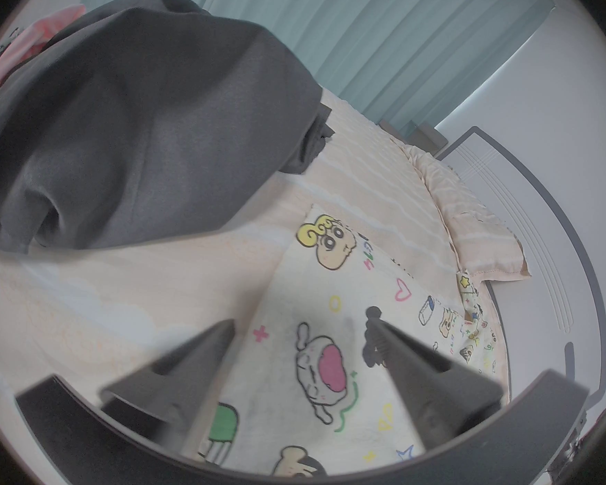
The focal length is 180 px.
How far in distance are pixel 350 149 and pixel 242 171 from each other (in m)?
0.300

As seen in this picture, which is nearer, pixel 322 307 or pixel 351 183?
pixel 322 307

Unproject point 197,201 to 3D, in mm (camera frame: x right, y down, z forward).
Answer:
(-46, -17, 69)

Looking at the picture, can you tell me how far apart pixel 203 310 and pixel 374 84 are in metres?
1.409

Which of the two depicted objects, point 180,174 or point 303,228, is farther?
point 303,228

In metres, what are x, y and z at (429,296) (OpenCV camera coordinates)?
(0.141, 0.062, 0.170)

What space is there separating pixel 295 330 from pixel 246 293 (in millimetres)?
33

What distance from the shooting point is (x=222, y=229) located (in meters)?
0.103

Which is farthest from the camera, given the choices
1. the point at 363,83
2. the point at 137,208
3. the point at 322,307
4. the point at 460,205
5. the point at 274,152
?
the point at 363,83

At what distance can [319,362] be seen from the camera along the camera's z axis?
9.0cm

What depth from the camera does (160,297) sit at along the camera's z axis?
0.067 m

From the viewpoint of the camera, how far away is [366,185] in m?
0.250

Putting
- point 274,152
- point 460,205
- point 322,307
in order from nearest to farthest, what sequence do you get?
point 274,152 → point 322,307 → point 460,205

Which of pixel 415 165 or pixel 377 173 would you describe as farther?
pixel 415 165

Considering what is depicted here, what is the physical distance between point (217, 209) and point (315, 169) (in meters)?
0.146

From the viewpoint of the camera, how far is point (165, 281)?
0.236 feet

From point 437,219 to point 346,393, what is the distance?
507 mm

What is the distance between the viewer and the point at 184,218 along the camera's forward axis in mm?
70

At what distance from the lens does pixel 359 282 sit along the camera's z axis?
128mm

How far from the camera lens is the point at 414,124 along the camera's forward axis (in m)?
1.083

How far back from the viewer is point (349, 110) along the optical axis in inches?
23.87

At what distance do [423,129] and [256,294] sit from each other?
1.551 metres

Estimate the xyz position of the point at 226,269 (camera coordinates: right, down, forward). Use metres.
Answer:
(-0.041, 0.015, 0.092)
